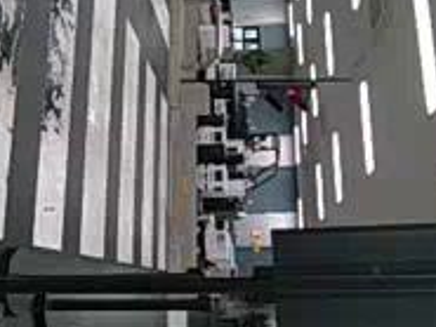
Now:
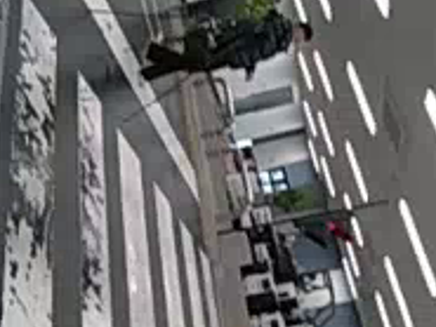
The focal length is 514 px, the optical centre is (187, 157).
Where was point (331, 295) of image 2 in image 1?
[276, 157]
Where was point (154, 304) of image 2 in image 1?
[110, 136]
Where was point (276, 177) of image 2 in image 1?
[249, 36]
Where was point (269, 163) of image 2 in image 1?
[245, 20]
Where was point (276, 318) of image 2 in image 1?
[221, 169]
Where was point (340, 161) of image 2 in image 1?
[315, 31]
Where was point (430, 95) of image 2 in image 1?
out of view
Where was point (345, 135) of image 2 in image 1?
[327, 5]
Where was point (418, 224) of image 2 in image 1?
[372, 106]
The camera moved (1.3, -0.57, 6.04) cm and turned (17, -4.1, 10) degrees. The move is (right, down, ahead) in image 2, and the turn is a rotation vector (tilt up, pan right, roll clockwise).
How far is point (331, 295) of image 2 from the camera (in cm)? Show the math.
Match in image 1: (276, 157)
Lens distortion: small
Without the rotation = (276, 157) rotated by (-17, 4.1, -10) degrees = (331, 294)
Disparity in y = 294 − 295 = -1 px, too small to triangulate
Depth by eye ≈ 1105.8 cm
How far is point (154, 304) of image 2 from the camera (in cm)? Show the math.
Match in image 1: (110, 136)
Lens distortion: small
Without the rotation = (110, 136) rotated by (-17, 4.1, -10) degrees = (156, 301)
Disparity in y = 301 − 304 = -3 px, too small to triangulate
Depth by eye ≈ 389.7 cm
